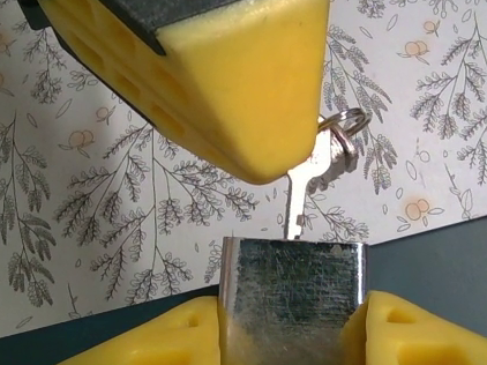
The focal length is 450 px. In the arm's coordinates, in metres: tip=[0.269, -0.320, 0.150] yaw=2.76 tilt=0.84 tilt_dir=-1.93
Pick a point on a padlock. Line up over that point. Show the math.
Padlock: pixel (291, 300)
Where the gripper would land: (291, 321)
Gap right in the picture ≈ 0.001 m
Gap up in the picture ≈ 0.004 m
Picture right, in the arm's axes = (cos(yaw), sin(yaw)) = (cos(2.76), sin(2.76)) = (-0.928, 0.372)
Picture up, in the arm's axes = (-sin(yaw), cos(yaw)) = (-0.372, -0.928)
Move = gap right · picture right + gap up · picture up = 0.001 · (-0.928, 0.372) + 0.004 · (-0.372, -0.928) = (-0.002, -0.003) m
New position = tip + move = (0.269, -0.320) + (-0.002, -0.003) = (0.267, -0.323) m
Length of the move = √((-0.002)² + (-0.003)²) = 0.004 m
Already lined up (within 0.02 m)? 0.004 < 0.02, so yes
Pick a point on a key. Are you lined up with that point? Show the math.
Key: pixel (298, 196)
Where the gripper would land: (291, 321)
Gap right in the picture ≈ 0.002 m
Gap up in the picture ≈ 0.027 m
Picture right, in the arm's axes = (cos(yaw), sin(yaw)) = (cos(2.76), sin(2.76)) = (-0.928, 0.372)
Picture up, in the arm's axes = (-sin(yaw), cos(yaw)) = (-0.372, -0.928)
Move = gap right · picture right + gap up · picture up = 0.002 · (-0.928, 0.372) + 0.027 · (-0.372, -0.928) = (-0.012, -0.024) m
New position = tip + move = (0.269, -0.320) + (-0.012, -0.024) = (0.257, -0.344) m
Length of the move = √((-0.012)² + (-0.024)²) = 0.027 m
Lined up (within 0.02 m)? 0.027 ≥ 0.02, so no
